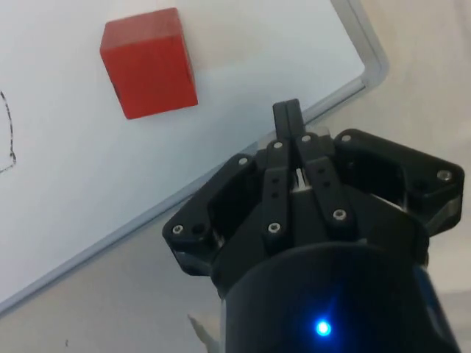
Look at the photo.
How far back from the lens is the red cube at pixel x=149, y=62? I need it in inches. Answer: 10.7
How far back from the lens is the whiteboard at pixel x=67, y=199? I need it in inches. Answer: 15.6
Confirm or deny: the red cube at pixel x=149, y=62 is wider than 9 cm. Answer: nope
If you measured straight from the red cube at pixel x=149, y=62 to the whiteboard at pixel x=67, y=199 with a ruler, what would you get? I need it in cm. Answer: 17.9
